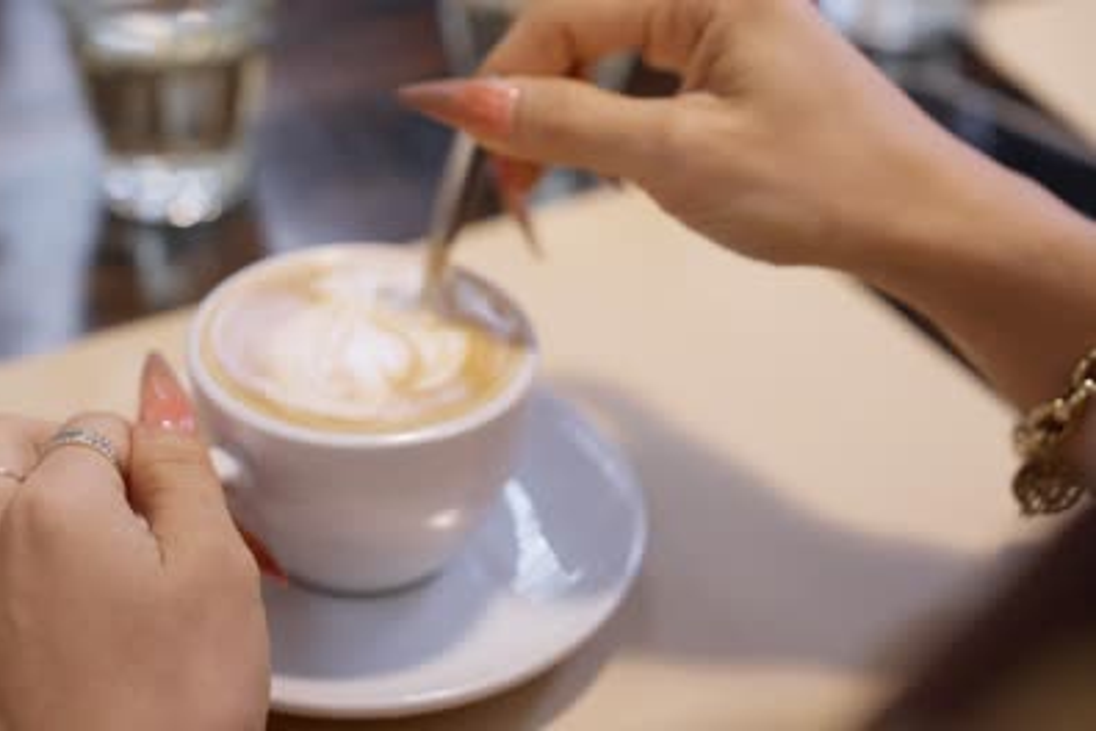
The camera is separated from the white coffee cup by 57.9cm.
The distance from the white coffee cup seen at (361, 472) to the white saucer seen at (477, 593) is 6.9cm.
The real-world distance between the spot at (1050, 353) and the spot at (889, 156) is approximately 7.6cm.
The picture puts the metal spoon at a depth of 65.6cm.
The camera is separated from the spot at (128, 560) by 52.0cm.
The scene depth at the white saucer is 62.8cm.
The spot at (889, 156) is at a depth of 60.0cm.
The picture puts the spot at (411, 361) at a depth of 62.0cm.
